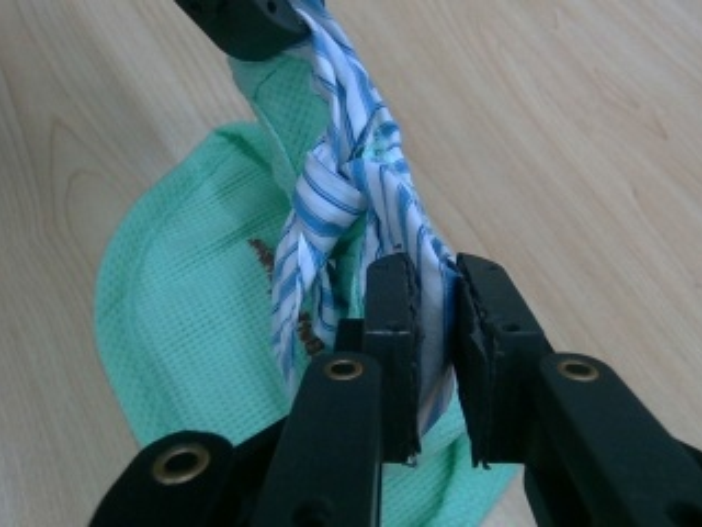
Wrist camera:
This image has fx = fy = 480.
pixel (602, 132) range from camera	26 centimeters.
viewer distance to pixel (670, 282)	22 centimeters.
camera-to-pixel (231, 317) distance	18 centimeters.
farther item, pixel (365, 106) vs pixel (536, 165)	Pixel (536, 165).
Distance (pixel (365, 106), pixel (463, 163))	14 centimeters.
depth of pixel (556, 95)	26 centimeters.
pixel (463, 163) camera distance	23 centimeters.
